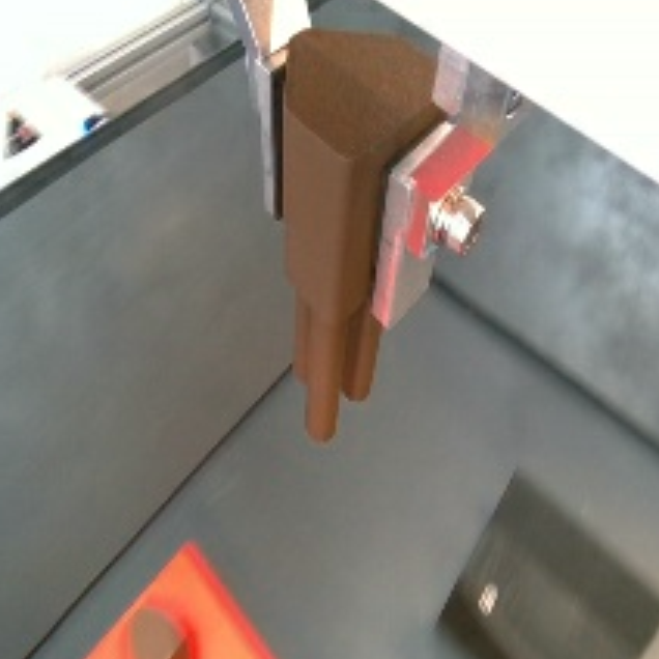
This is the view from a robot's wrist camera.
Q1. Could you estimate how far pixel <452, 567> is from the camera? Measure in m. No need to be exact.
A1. 0.39 m

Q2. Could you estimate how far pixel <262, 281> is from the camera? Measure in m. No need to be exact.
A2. 0.46 m

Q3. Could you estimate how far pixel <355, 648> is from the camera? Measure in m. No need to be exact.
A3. 0.36 m

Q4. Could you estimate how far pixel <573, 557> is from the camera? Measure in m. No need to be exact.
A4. 0.37 m

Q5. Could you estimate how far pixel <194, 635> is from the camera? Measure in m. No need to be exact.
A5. 0.31 m

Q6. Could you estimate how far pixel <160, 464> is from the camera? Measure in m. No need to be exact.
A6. 0.40 m

